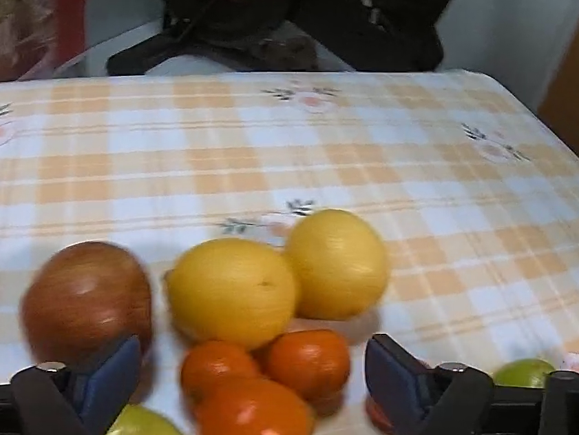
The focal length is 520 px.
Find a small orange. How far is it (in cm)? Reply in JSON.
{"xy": [309, 362], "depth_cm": 22.3}
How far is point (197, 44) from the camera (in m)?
1.440
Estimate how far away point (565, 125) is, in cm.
71.6
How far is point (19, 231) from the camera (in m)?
0.293
